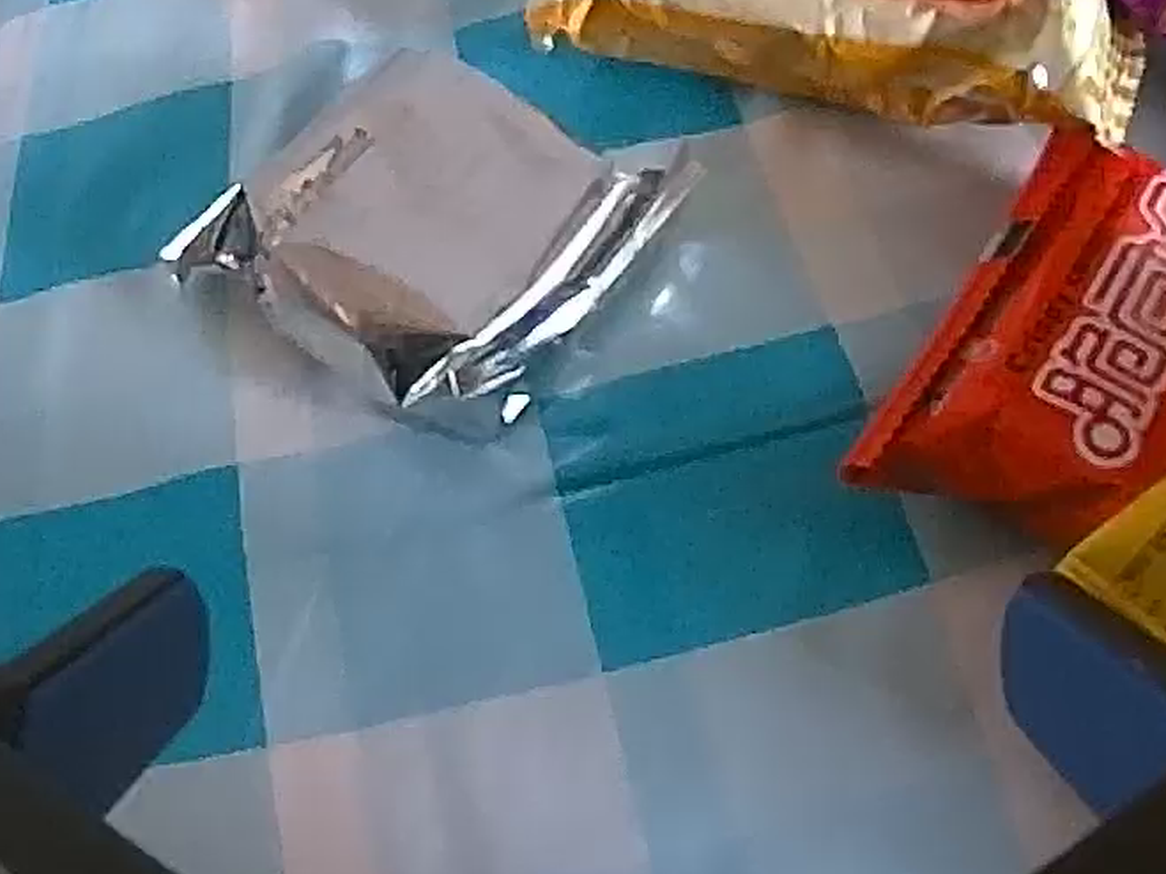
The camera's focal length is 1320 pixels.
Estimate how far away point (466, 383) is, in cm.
21.8
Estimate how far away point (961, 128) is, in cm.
27.0
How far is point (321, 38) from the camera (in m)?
0.310
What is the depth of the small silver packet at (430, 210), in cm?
25.4
